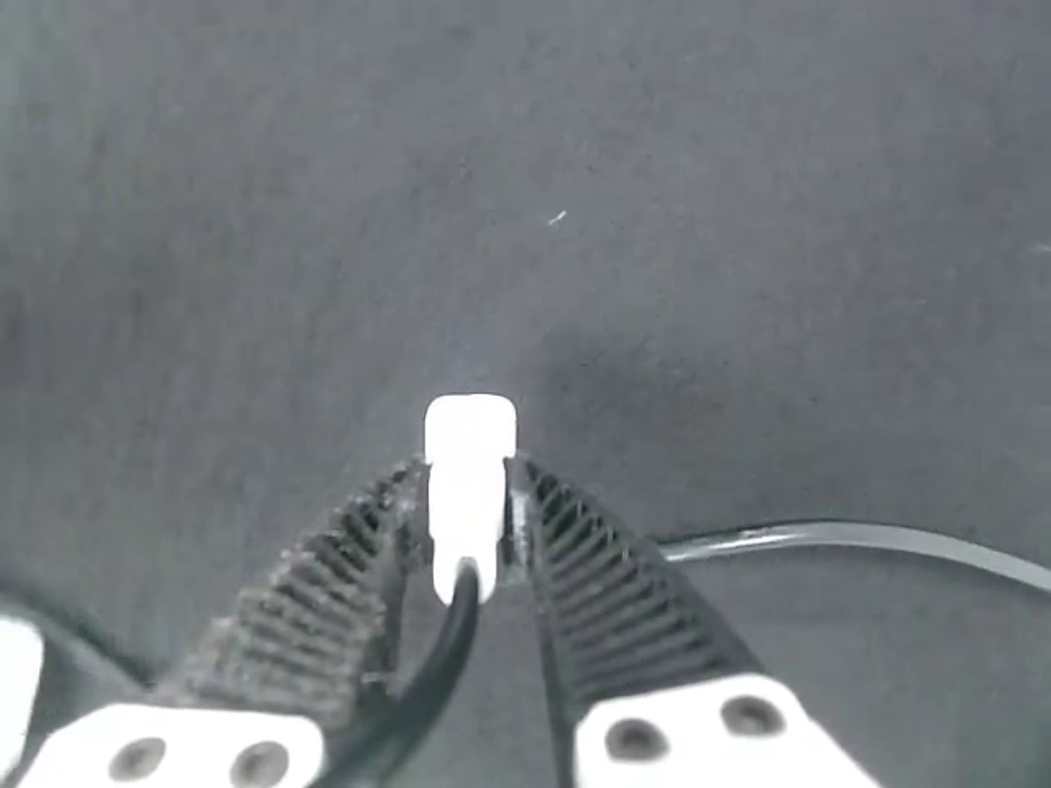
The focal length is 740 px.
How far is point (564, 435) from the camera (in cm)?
16.0
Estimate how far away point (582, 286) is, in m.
0.15
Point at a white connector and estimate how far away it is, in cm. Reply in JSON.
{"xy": [468, 427], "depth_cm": 12.7}
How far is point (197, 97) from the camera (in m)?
0.14
